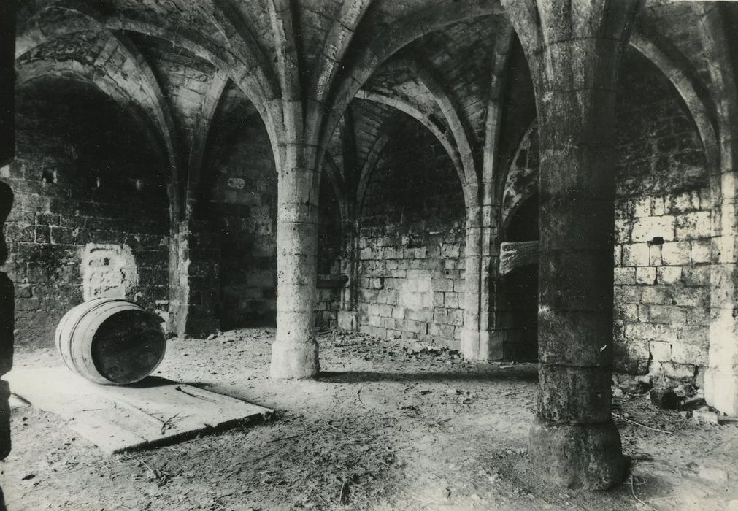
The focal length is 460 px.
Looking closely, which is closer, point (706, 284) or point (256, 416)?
point (256, 416)

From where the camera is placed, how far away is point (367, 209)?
10719mm

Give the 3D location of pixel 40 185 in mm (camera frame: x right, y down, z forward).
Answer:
(-5612, -1191, 7812)

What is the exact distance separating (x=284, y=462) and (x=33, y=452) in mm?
1936

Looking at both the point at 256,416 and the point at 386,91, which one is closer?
the point at 256,416

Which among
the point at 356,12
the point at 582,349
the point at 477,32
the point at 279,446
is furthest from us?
the point at 477,32

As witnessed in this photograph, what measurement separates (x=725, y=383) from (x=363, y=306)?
7.06 m

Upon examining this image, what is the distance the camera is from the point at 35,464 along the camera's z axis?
3275 mm

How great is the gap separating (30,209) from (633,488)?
908cm

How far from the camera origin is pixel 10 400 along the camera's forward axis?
480 cm

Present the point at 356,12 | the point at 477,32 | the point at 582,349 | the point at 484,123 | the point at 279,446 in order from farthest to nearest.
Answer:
the point at 484,123, the point at 477,32, the point at 356,12, the point at 279,446, the point at 582,349

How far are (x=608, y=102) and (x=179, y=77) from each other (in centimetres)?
734

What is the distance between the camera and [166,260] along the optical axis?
9250 mm

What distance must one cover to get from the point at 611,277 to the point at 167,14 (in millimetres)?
6110

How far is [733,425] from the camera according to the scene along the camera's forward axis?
14.6 ft

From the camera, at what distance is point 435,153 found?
30.0 ft

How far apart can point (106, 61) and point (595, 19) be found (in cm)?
770

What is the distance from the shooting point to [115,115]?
28.1 ft

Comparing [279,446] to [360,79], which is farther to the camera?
[360,79]

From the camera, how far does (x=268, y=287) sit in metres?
9.97

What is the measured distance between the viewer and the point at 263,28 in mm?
5586

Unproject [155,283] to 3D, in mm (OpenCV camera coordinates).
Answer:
(-4239, 559, 9094)

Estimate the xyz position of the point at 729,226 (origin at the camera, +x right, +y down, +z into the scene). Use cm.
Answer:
(384, -31, 488)
